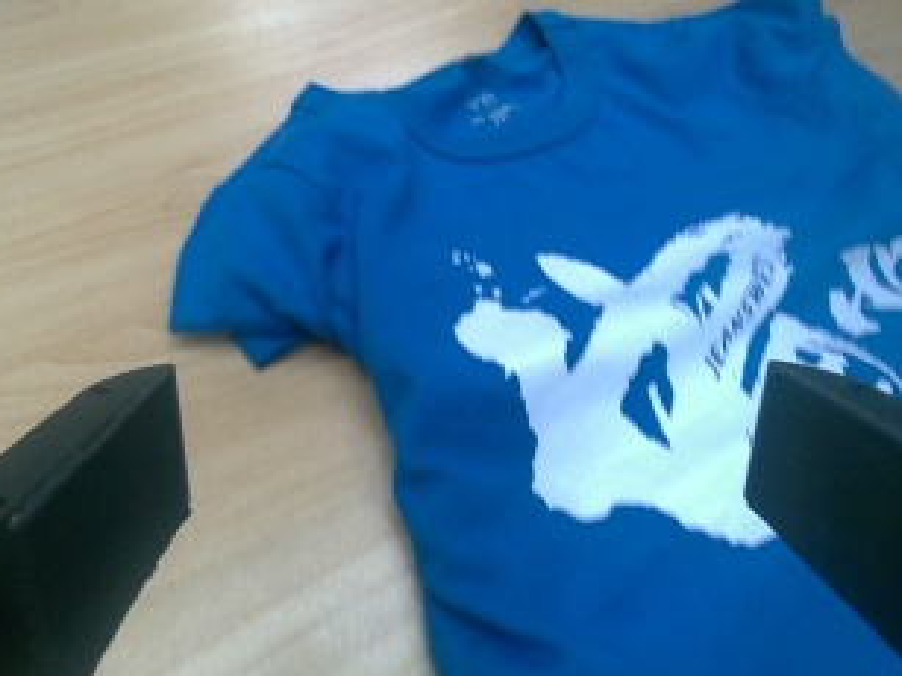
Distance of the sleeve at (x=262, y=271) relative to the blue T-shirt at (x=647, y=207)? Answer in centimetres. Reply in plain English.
Measured point to point, the blue T-shirt at (x=647, y=207) and the sleeve at (x=262, y=271) are 15.2cm apart.
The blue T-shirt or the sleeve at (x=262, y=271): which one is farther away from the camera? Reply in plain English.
Between the blue T-shirt and the sleeve at (x=262, y=271), the more distant from the lens is the blue T-shirt.
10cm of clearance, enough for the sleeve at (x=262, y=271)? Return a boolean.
True
